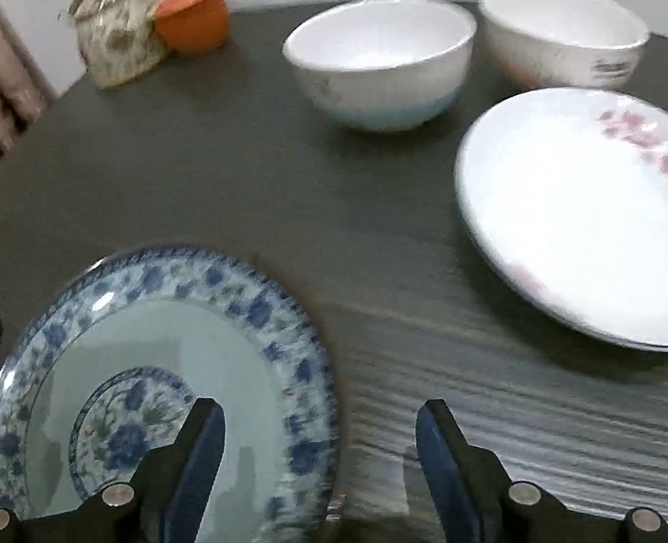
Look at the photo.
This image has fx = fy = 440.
pixel 364,21 camera range - 11.1 inches.
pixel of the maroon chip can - Not in this picture.
white bowl in view - Yep.
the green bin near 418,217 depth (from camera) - Not in the image.
camera-to-pixel 45,500 distance - 6.2 inches.
blue-and-white floral plate visible - Yep.
